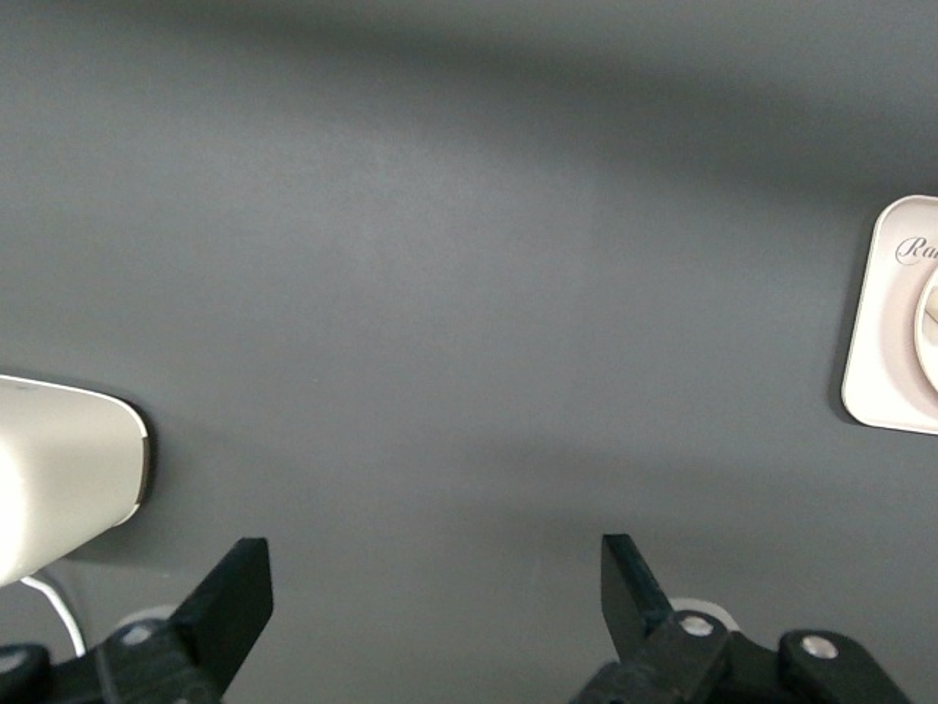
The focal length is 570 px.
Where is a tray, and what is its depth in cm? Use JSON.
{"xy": [894, 316], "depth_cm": 54.2}
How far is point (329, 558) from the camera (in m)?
0.58
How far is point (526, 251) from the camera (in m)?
0.55
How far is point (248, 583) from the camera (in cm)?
13.7
